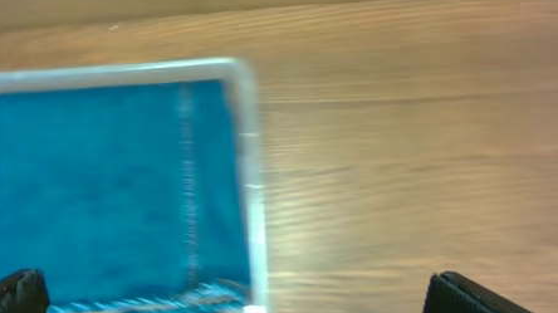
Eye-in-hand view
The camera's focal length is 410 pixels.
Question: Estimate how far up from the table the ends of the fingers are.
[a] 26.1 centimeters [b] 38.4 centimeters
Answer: [b]

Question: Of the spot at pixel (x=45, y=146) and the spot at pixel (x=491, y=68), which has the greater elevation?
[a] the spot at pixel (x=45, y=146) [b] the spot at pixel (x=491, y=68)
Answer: [a]

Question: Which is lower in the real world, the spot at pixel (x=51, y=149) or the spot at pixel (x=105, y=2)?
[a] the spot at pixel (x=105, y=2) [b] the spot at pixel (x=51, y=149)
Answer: [a]

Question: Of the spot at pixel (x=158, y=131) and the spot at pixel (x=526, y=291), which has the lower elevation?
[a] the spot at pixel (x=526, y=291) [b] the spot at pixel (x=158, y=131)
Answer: [a]

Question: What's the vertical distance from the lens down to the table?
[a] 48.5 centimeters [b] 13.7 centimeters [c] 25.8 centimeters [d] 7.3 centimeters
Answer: [a]

